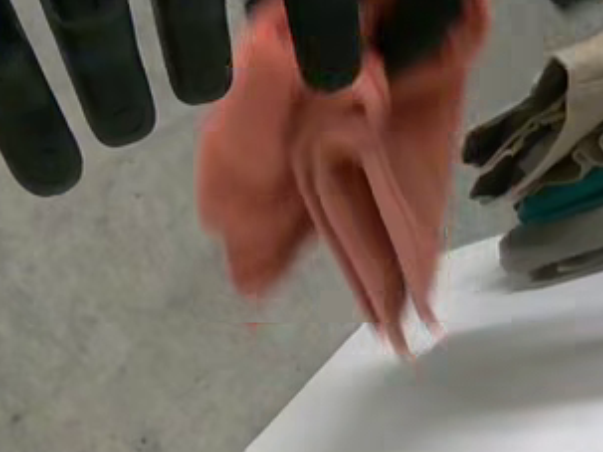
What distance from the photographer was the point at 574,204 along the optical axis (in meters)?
0.641

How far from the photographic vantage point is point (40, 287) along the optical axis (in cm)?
68.6

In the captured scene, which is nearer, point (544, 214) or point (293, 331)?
point (544, 214)

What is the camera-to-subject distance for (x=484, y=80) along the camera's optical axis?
3.915 ft

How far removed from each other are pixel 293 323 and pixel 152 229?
18.7 centimetres

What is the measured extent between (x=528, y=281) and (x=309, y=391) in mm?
254

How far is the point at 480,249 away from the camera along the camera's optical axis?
881mm

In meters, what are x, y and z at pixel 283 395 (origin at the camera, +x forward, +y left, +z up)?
(0.813, 0.019, -0.179)

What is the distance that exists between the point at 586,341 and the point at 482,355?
0.100m

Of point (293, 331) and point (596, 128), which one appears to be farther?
point (293, 331)

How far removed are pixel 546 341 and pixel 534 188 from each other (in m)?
0.139

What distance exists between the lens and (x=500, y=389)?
1.832 feet

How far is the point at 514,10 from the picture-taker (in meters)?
1.292

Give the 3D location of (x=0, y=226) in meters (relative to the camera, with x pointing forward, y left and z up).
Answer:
(0.679, 0.258, -0.001)

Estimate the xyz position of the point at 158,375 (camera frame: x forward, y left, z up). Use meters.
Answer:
(0.730, 0.135, -0.141)

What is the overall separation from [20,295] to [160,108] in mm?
248

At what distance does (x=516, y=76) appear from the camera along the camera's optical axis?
4.106ft

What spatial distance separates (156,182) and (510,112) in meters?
0.350

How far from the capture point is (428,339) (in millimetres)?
727

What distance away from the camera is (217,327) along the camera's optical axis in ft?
2.577
